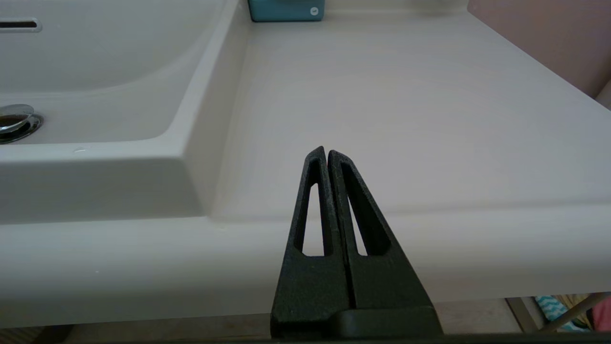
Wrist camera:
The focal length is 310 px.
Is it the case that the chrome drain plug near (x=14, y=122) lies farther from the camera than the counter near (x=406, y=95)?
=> yes
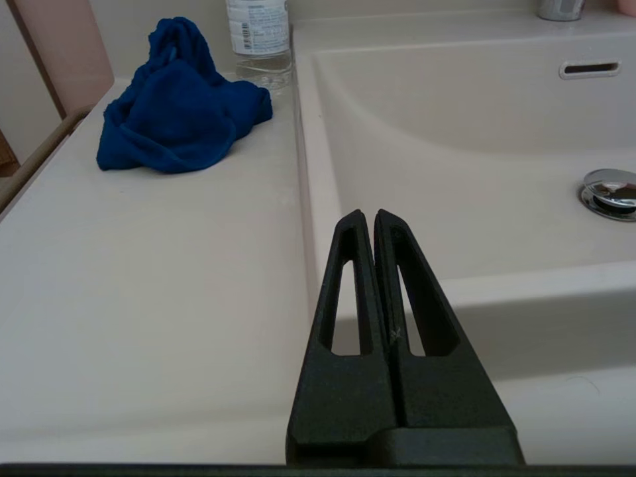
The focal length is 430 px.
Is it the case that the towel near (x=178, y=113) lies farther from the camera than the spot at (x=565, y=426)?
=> yes
